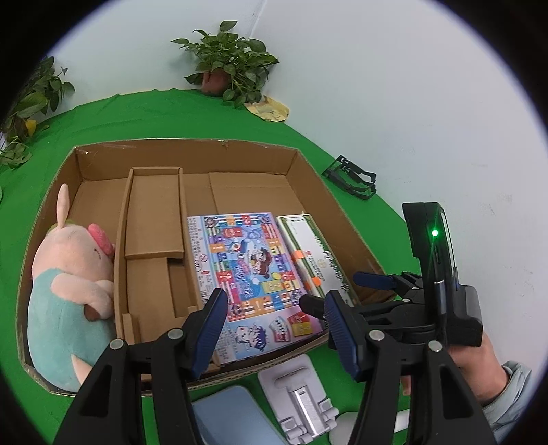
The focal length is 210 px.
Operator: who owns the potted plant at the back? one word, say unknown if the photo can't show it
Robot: Unknown
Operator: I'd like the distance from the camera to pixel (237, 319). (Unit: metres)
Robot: 0.191 m
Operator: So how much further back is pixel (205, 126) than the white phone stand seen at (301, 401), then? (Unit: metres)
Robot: 0.362 m
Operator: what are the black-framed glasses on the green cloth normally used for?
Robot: Seeing more clearly
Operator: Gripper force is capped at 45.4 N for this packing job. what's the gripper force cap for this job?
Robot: 45.4 N
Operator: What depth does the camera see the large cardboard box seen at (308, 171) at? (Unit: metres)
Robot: 0.387 m
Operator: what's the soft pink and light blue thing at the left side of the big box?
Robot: It's a plush toy.
